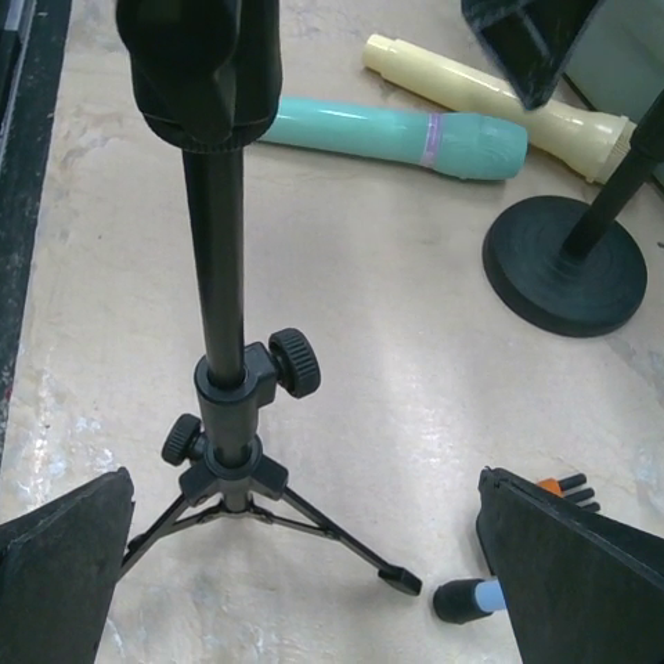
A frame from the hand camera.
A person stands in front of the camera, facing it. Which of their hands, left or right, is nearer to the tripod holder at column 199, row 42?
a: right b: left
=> a
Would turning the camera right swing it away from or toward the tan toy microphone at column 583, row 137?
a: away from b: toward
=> b
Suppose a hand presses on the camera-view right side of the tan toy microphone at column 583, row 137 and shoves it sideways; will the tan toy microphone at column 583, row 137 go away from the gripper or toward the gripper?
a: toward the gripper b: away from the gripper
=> a
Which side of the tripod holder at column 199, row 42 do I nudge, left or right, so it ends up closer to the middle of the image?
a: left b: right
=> a
